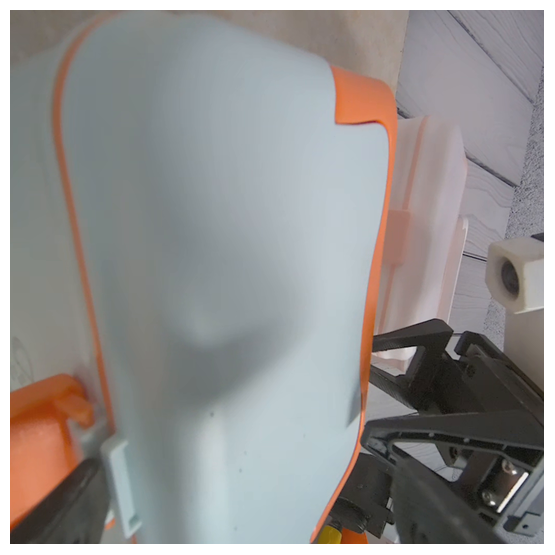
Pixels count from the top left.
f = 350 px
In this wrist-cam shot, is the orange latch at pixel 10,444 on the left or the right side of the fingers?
Left.
